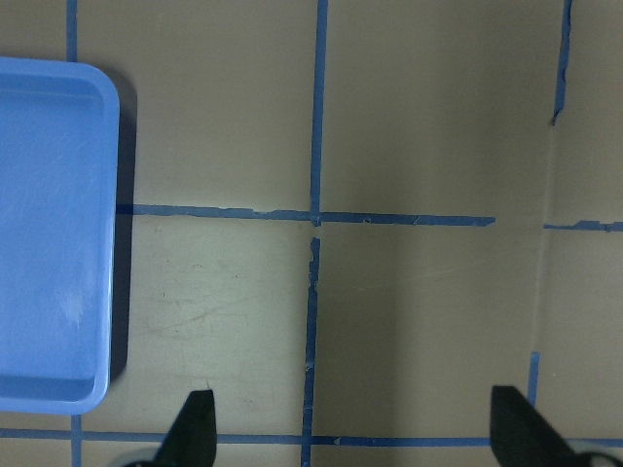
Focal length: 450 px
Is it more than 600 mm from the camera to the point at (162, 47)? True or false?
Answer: false
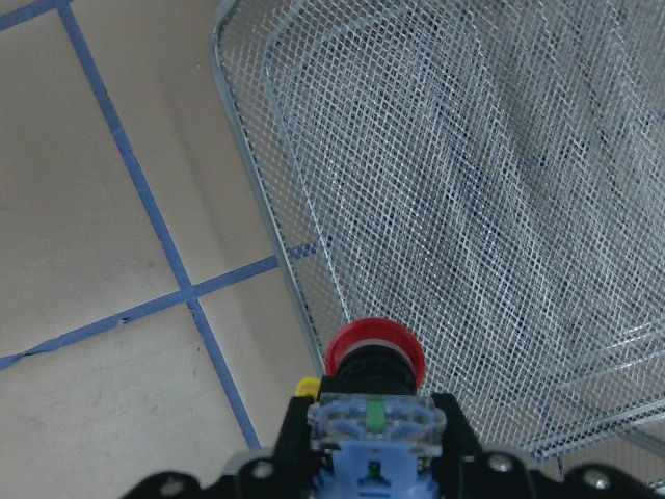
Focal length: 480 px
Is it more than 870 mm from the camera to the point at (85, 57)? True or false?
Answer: false
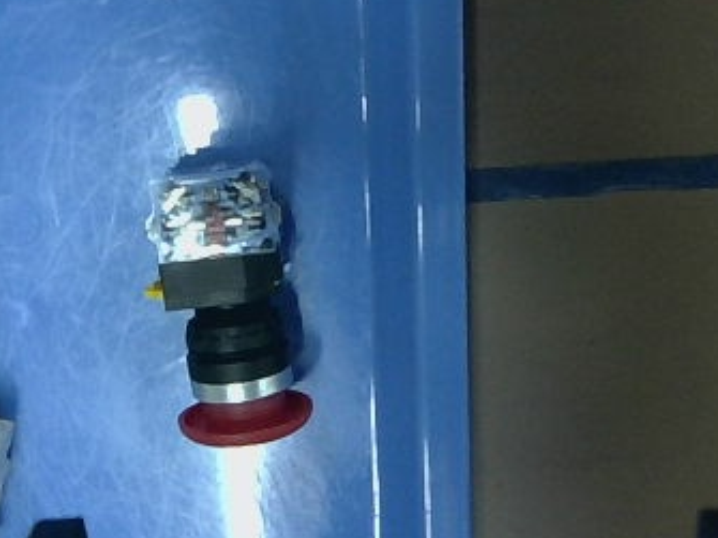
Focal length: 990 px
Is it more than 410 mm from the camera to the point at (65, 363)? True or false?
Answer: false
